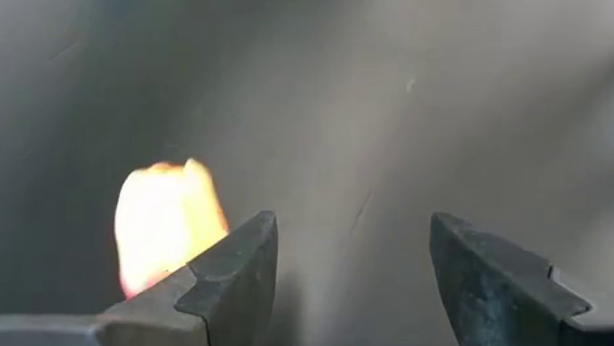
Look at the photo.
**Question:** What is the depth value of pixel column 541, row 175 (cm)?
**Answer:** 22.6 centimeters.

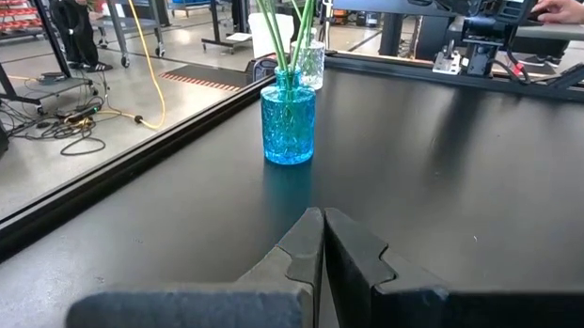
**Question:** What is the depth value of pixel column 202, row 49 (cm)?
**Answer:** 448.7 centimeters.

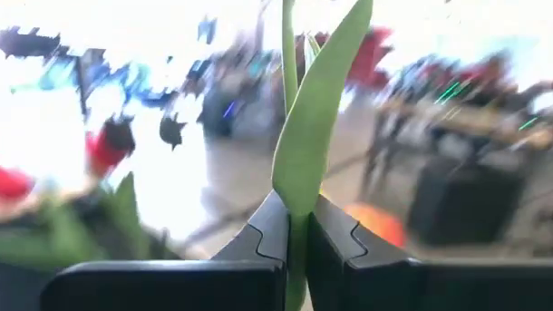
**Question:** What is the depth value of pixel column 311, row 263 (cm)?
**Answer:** 8.4 centimeters.

